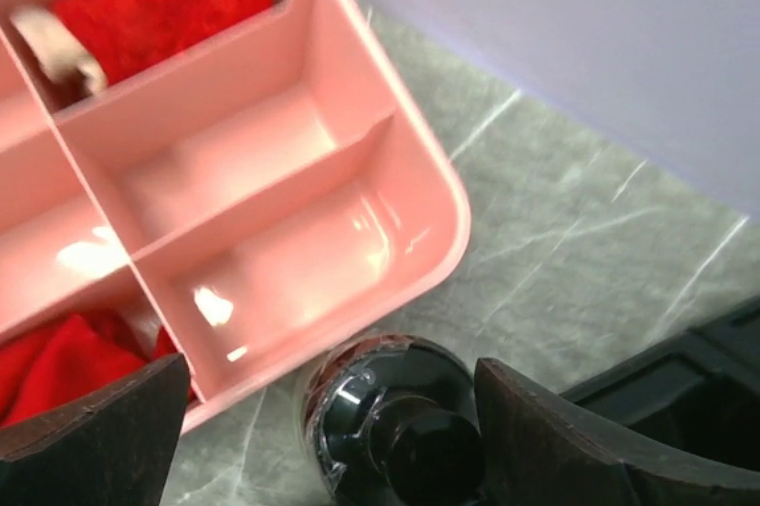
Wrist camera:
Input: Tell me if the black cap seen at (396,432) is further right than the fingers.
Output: Yes
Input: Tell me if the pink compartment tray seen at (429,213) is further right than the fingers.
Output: Yes
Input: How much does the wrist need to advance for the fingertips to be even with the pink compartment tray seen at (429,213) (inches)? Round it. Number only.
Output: 3
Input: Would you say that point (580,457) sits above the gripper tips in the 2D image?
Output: No
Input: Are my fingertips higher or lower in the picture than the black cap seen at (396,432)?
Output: Higher
